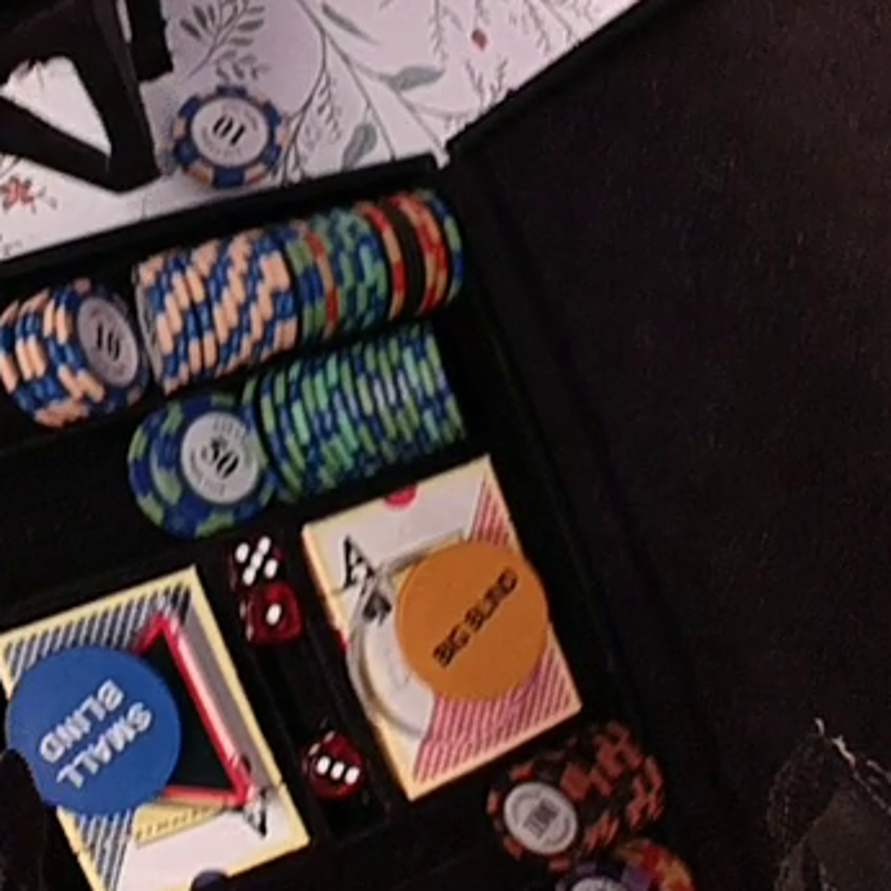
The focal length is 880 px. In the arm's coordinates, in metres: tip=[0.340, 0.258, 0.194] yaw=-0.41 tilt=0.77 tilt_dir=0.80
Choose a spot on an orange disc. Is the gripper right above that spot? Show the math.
Orange disc: at (473, 608)
Spot straight below the gripper: (235, 680)
Offset right in the picture ≈ 0.068 m
Offset up in the picture ≈ 0.020 m
Picture right, in the arm's axes = (cos(yaw), sin(yaw)) = (cos(-0.41), sin(-0.41)) = (0.917, -0.399)
Picture up, in the arm's axes = (-sin(yaw), cos(yaw)) = (0.399, 0.917)
Move = offset right × picture right + offset up × picture up = 0.068 × (0.917, -0.399) + 0.020 × (0.399, 0.917) = (0.070, -0.009) m
Goal = tip + move = (0.340, 0.258) + (0.070, -0.009) = (0.410, 0.249) m
Length of the move = √(0.070² + (-0.009)²) = 0.071 m
Lined up (within 0.02 m)? 0.071 ≥ 0.02, so no
